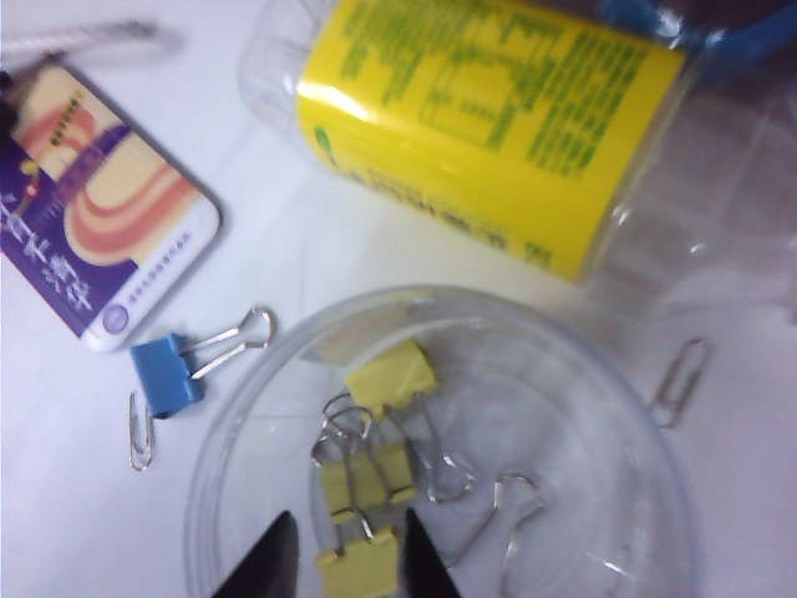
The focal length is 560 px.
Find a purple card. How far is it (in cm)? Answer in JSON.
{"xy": [101, 238], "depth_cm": 21.2}
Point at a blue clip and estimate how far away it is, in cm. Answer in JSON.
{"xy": [168, 375], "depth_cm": 19.1}
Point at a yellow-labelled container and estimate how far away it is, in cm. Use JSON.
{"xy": [498, 112], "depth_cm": 13.0}
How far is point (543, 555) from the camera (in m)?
0.162
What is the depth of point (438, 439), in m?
0.174
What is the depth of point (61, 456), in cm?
20.3
